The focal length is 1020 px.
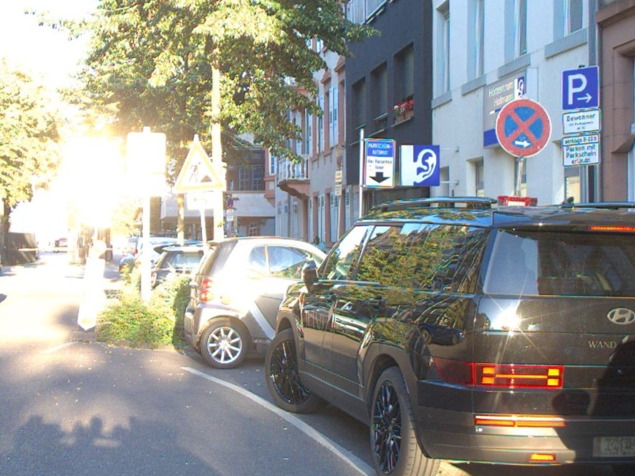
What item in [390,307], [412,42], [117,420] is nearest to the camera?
[390,307]

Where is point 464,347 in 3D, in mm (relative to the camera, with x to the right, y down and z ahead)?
(800, 572, 5697)

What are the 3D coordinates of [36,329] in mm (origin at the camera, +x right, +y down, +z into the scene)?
(-5073, 1580, 18028)

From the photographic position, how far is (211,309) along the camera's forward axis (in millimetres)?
12187

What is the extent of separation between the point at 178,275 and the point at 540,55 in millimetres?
7686

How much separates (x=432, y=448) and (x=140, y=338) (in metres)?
9.59

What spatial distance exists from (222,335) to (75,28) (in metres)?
7.30

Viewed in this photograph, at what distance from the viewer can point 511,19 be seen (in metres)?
18.8

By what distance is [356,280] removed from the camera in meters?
7.64

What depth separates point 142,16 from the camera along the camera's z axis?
17984mm

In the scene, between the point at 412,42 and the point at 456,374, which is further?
the point at 412,42

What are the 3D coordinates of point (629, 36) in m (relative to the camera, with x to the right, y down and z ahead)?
(4.21, -2.61, 14.26)

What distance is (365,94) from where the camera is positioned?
30214 mm

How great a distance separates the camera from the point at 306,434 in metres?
8.08

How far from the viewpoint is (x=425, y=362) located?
6.08 meters

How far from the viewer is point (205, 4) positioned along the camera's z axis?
16660mm

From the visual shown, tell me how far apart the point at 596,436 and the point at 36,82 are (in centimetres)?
6718

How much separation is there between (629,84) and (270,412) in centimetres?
796

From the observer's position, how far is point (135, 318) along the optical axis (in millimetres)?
15452

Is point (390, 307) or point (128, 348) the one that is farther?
point (128, 348)

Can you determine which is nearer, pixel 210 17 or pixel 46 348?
pixel 46 348

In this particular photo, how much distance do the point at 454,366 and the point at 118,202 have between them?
11.4 m

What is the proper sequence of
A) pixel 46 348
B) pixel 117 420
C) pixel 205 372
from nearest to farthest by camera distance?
pixel 117 420, pixel 205 372, pixel 46 348
